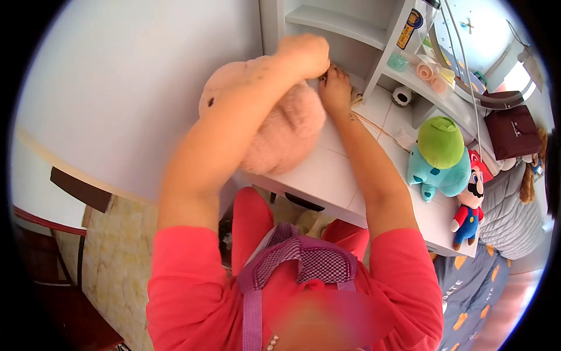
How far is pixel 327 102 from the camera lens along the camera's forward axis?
359 mm

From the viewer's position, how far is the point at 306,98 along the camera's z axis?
237 mm

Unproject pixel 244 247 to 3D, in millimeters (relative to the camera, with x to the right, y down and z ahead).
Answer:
(-117, 230, 503)

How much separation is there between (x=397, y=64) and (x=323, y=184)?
11.97 inches

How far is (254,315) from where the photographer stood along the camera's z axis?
15.8cm

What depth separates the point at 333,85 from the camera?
0.354m

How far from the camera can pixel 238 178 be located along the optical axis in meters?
0.793

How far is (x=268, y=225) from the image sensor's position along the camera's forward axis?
0.583 meters

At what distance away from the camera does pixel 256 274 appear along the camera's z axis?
0.242 m

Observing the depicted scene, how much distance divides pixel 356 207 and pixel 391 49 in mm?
317

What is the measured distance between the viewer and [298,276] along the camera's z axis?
252 mm

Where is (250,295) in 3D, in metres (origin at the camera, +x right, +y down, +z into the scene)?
(-0.042, 0.160, 0.190)

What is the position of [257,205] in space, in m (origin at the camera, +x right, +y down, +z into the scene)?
(-0.088, 0.115, 0.601)

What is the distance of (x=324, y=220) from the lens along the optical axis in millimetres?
989

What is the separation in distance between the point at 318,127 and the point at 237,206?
1.443ft
